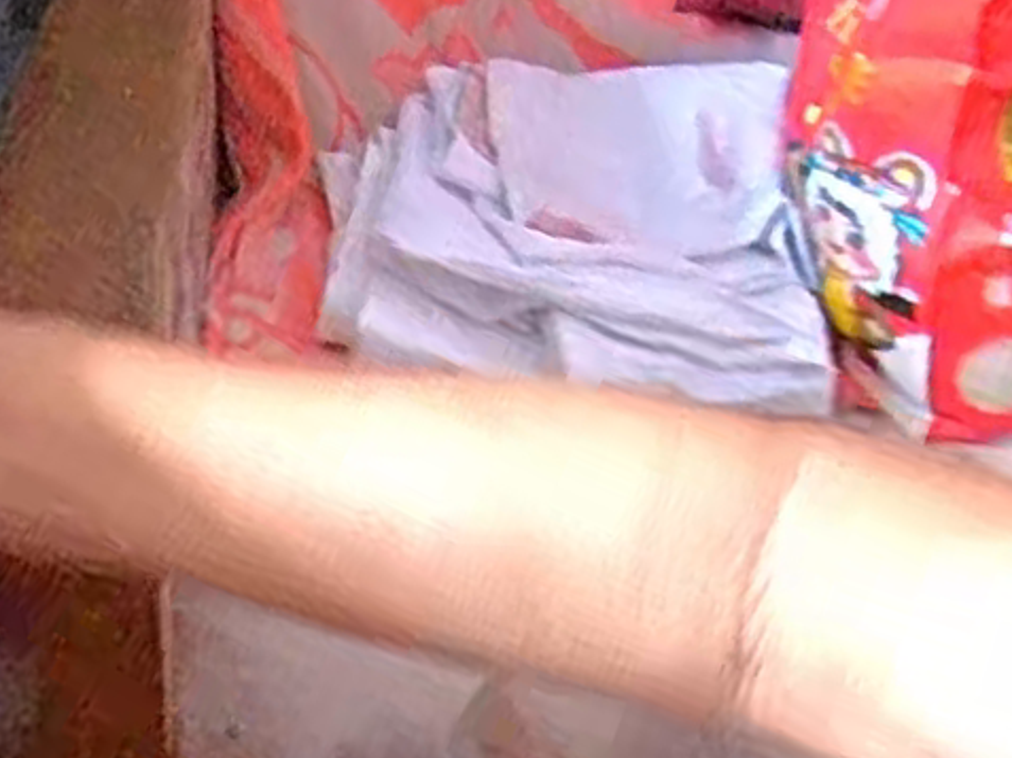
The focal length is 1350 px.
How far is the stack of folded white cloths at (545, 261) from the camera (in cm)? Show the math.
Endpoints: (319, 316), (823, 316)
Physical size: about 33.0 cm
Size in pixels = 823 - 319 = 504 px
Distance = focal length * physical size / size in pixels = 1350 * 33.0 / 504 = 88.4 cm
